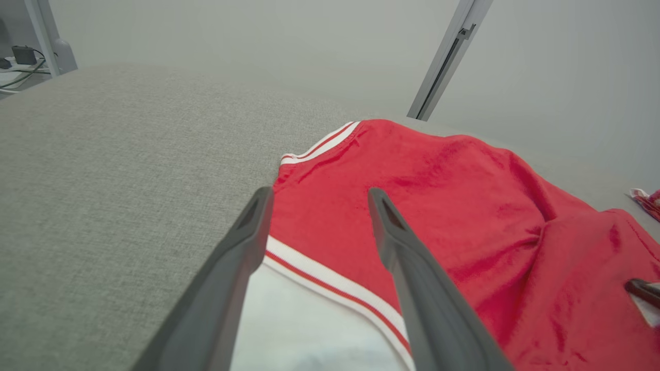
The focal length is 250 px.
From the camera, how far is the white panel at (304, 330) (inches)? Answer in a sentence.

That's 5.4 inches.

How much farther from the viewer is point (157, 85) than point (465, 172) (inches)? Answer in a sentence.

It's 2.5 inches deeper.

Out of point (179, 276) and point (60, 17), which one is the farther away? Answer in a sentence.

Point (60, 17) is the more distant one.

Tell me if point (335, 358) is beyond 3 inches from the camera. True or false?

true

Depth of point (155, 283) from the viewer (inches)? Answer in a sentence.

Point (155, 283) sits about 5.5 inches away.

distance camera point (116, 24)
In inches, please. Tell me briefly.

Roughly 24.0 inches from the viewpoint.

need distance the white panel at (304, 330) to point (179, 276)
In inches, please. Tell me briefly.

Just about 3.1 inches.

